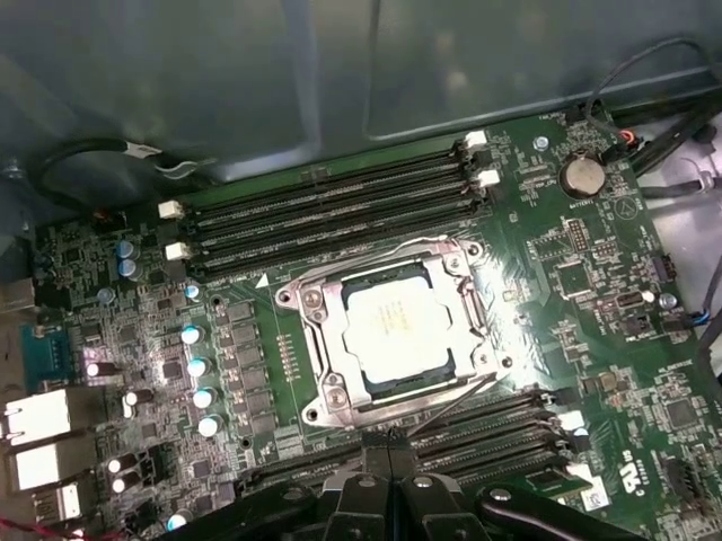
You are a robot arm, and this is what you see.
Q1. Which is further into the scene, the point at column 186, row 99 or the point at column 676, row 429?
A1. point at column 676, row 429

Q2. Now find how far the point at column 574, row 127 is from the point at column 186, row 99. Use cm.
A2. 19

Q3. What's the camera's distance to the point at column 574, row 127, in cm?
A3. 24

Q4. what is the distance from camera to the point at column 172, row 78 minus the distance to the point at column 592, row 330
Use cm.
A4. -7

